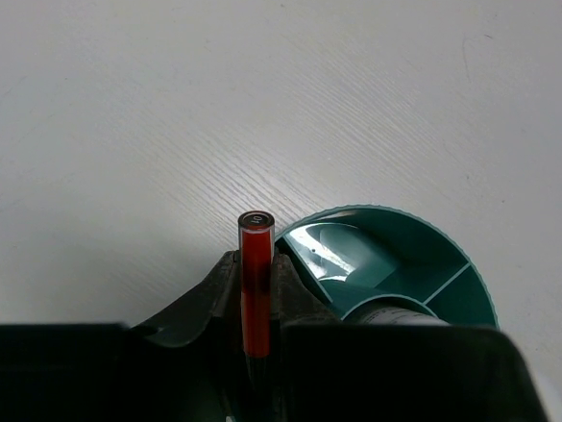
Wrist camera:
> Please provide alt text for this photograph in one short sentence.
A dark gripper holds a red writing instrument beside a green, compartmented container on a pale surface.
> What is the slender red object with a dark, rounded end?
It appears to be a red pen or pencil.
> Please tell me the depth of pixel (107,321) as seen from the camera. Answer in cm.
25.4 cm
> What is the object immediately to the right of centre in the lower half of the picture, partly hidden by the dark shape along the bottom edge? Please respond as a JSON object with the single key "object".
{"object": "round green desk organiser with compartments"}
